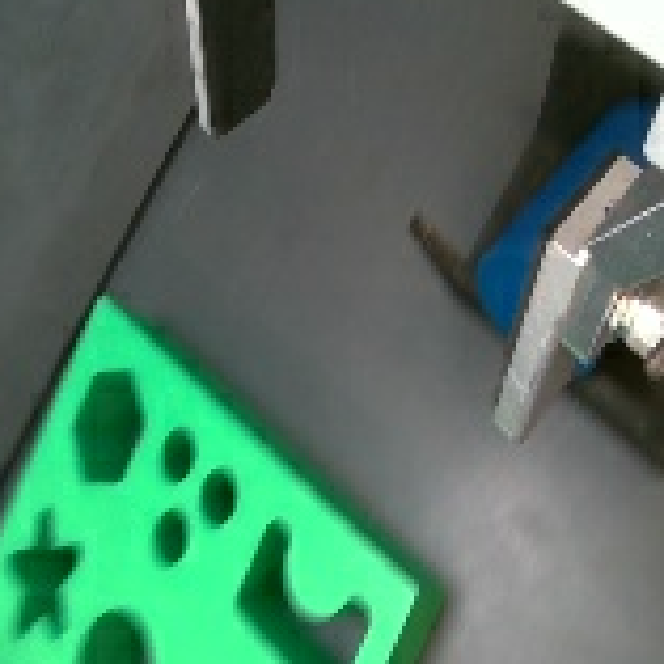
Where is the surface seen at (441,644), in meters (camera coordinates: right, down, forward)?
(0.054, 0.115, 0.321)

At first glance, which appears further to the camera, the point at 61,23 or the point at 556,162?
the point at 61,23

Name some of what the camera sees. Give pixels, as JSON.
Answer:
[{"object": "blue peg", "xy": [518, 264]}]

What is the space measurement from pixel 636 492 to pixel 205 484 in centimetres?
20.7

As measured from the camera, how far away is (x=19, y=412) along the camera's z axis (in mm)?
457

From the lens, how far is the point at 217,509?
348 mm

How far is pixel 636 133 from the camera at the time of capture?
28.1 cm

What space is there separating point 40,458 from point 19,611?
0.066 metres

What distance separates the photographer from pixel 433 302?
35.7cm

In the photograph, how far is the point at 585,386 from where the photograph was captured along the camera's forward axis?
26.5cm

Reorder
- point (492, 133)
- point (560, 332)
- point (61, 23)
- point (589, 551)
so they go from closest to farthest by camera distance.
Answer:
point (560, 332) < point (589, 551) < point (492, 133) < point (61, 23)

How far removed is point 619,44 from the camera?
0.344 metres

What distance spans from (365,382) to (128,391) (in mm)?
150

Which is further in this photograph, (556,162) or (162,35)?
(162,35)

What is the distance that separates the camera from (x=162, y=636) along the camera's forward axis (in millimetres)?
328

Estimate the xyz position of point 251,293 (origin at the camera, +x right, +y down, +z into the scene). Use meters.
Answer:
(-0.049, -0.017, 0.407)

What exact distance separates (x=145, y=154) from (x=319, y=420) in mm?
188

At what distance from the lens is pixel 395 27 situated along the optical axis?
0.401 meters
